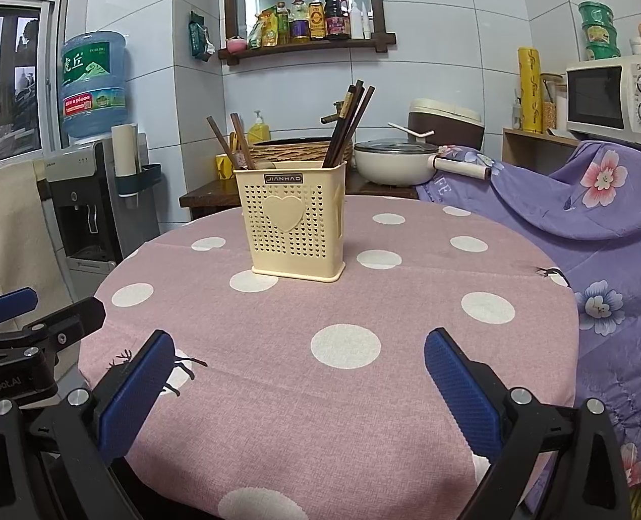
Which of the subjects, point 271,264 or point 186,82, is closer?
point 271,264

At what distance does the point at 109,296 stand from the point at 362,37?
125.3 cm

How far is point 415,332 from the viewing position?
1.049 ft

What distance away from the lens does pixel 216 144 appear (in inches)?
48.96

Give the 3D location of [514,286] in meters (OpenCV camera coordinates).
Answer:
(0.275, 0.042, 0.378)

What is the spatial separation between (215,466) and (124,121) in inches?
46.65

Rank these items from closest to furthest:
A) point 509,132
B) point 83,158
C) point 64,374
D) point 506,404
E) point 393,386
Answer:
point 506,404, point 393,386, point 83,158, point 64,374, point 509,132

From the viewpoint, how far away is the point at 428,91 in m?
1.147

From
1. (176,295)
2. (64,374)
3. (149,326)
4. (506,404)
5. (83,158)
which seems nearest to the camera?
(506,404)

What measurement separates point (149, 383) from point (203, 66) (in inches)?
52.98

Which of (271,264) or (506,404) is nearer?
(506,404)

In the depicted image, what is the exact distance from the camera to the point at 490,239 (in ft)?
1.747

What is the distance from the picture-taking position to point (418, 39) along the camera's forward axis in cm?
104.6

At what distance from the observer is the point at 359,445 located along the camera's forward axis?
0.202m

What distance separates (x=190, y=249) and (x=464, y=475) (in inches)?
22.02

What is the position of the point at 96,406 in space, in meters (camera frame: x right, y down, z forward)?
(-0.059, 0.041, 0.060)

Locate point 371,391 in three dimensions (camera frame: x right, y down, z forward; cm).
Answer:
(4.6, 11.5, 25.2)

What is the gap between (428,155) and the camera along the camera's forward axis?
0.866 meters

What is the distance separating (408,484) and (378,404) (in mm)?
80

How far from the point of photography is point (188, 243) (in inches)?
22.98

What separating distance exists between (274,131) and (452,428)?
1.357 m

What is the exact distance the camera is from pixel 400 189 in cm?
91.6

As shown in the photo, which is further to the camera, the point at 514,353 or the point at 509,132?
the point at 509,132
